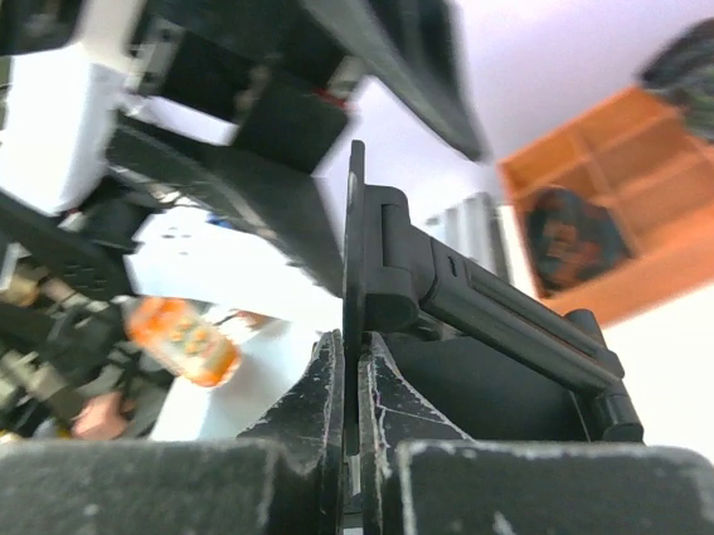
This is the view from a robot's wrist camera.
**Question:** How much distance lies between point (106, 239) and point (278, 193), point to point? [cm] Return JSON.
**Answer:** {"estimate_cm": 23.8}

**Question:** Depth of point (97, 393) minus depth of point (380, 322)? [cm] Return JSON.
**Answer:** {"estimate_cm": 303.2}

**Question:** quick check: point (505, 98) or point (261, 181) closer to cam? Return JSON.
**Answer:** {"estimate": "point (261, 181)"}

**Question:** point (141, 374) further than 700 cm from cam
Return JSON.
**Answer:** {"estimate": false}

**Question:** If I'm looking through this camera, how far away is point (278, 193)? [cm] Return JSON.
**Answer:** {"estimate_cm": 24.5}

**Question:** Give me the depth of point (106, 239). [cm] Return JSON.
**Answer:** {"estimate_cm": 42.2}

